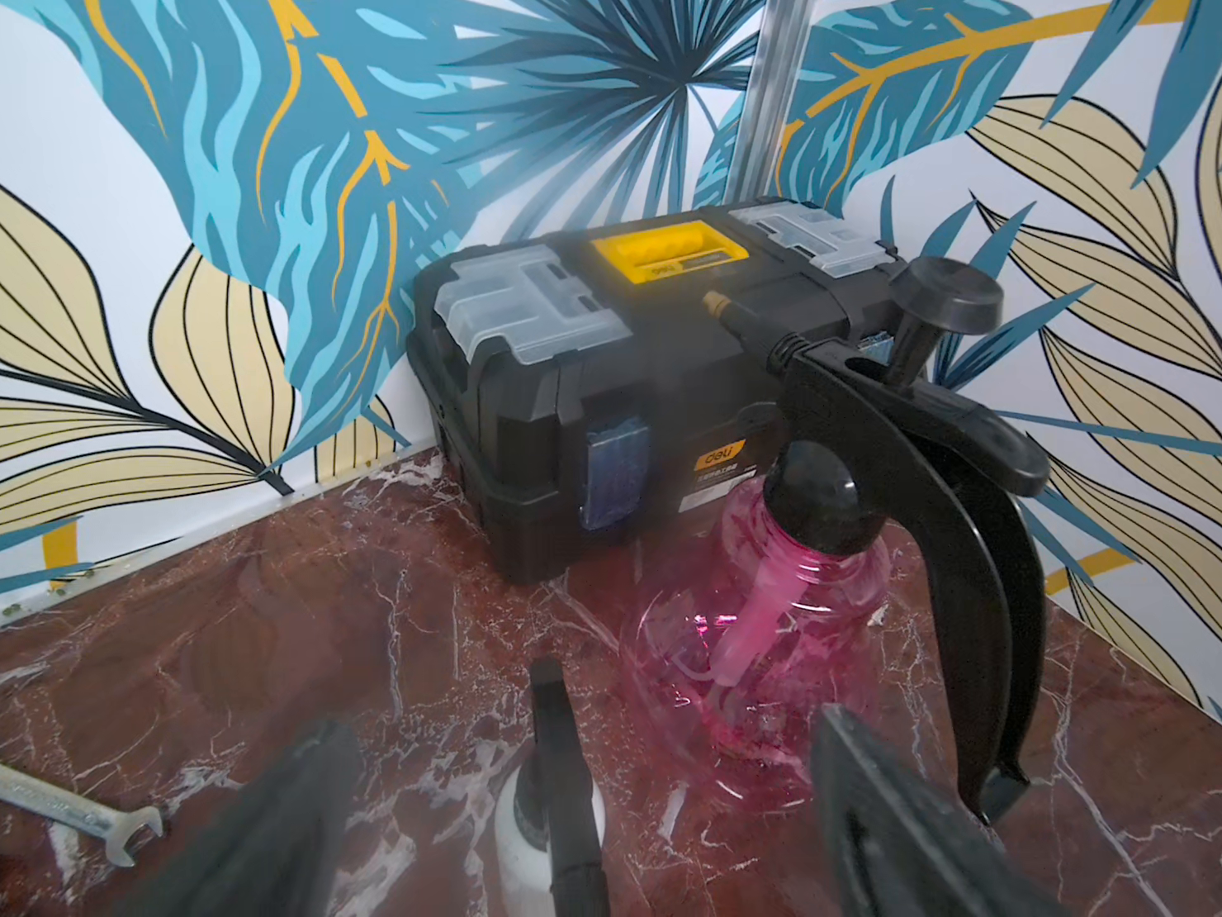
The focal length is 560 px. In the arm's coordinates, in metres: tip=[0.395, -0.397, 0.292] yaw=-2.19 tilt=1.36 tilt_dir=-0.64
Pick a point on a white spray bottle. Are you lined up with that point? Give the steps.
White spray bottle: at (548, 818)
Going straight down, the gripper lands at: (546, 892)
Gap right in the picture: about -0.001 m
Gap up in the picture: about 0.018 m
Picture right, in the arm's axes = (cos(yaw), sin(yaw)) = (cos(-2.19), sin(-2.19)) = (-0.580, -0.814)
Picture up, in the arm's axes = (-sin(yaw), cos(yaw)) = (0.814, -0.580)
Move = gap right * picture right + gap up * picture up = -0.001 * (-0.580, -0.814) + 0.018 * (0.814, -0.580) = (0.015, -0.010) m
Target = tip + move = (0.395, -0.397) + (0.015, -0.010) = (0.410, -0.407) m
Distance to move = sqrt(0.015^2 + (-0.010)^2) = 0.018 m
Lined up (within 0.02 m)? 0.018 < 0.02, so yes
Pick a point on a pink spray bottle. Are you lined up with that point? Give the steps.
Pink spray bottle: at (758, 614)
Going straight down, the gripper lands at: (546, 892)
Gap right in the picture: about 0.099 m
Gap up in the picture: about 0.111 m
Picture right, in the arm's axes = (cos(yaw), sin(yaw)) = (cos(-2.19), sin(-2.19)) = (-0.580, -0.814)
Picture up, in the arm's axes = (-sin(yaw), cos(yaw)) = (0.814, -0.580)
Move = gap right * picture right + gap up * picture up = 0.099 * (-0.580, -0.814) + 0.111 * (0.814, -0.580) = (0.033, -0.145) m
Target = tip + move = (0.395, -0.397) + (0.033, -0.145) = (0.428, -0.542) m
Distance to move = sqrt(0.033^2 + (-0.145)^2) = 0.149 m
Lined up (within 0.02 m)? 0.149 >= 0.02, so no
